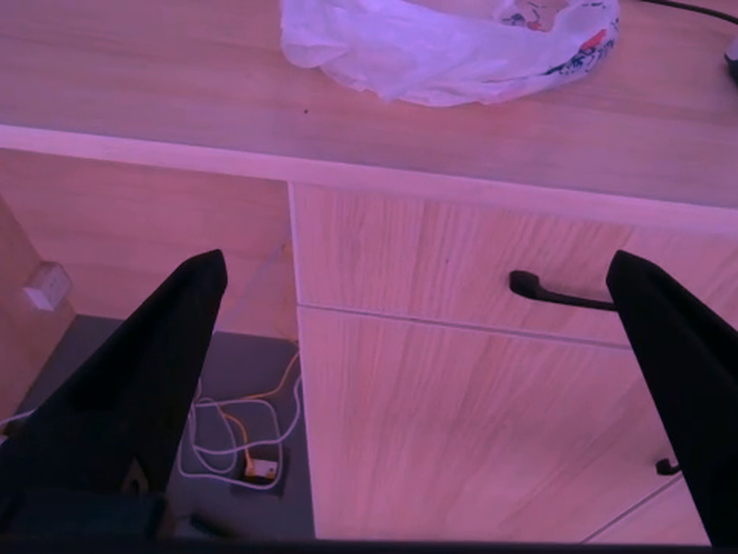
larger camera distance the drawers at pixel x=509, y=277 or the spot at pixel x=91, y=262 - the spot at pixel x=91, y=262
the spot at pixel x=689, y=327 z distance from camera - 99 millimetres
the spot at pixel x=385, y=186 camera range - 328 millimetres
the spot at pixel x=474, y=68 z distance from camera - 313 millimetres
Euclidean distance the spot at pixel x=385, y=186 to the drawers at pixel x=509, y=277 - 124 millimetres
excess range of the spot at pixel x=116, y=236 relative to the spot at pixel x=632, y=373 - 662 millimetres
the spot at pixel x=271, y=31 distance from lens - 439 millimetres
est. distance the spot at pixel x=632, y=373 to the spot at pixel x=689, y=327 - 411 millimetres
